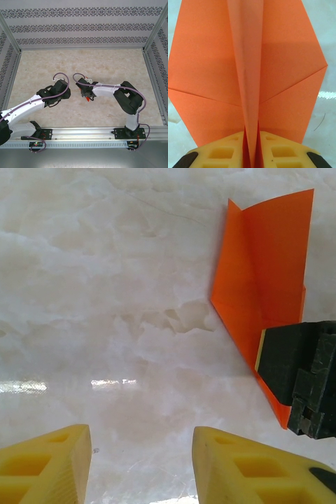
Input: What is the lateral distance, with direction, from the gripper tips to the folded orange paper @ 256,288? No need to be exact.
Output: Looks like 10 cm right.
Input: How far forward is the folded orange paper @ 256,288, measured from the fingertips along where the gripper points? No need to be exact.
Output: 18 cm.
